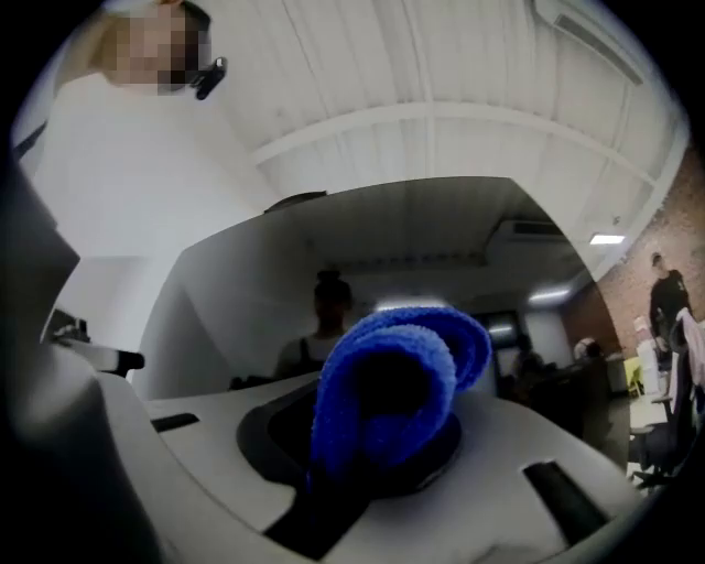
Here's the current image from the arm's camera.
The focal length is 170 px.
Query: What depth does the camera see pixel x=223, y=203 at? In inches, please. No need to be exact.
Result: That's 35 in.
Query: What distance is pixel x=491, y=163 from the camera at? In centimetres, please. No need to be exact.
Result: It's roughly 112 cm from the lens.
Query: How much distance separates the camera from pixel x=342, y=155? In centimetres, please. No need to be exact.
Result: Its depth is about 127 cm.
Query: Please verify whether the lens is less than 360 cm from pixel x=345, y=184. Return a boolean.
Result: True
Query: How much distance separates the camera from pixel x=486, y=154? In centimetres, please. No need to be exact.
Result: Maybe 107 cm.
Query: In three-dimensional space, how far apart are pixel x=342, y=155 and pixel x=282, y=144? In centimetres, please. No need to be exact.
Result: My estimate is 54 cm.
